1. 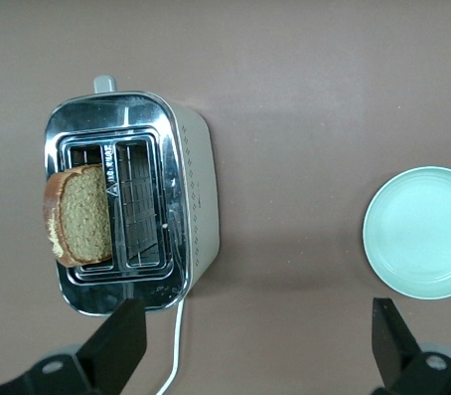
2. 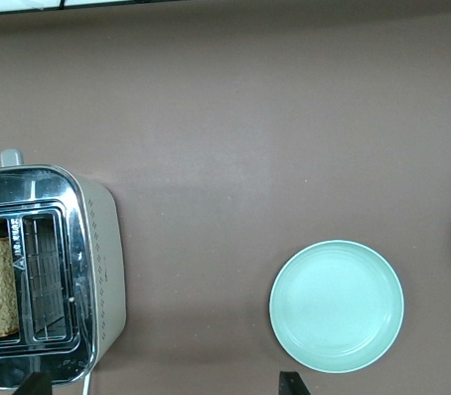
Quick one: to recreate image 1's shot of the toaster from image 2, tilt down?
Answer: yes
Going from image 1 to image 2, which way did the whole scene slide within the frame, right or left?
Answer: left
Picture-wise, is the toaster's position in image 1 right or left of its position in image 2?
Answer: right
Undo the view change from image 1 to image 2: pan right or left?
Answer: left
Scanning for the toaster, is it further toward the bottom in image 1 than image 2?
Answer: no
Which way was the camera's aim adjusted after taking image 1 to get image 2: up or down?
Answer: up
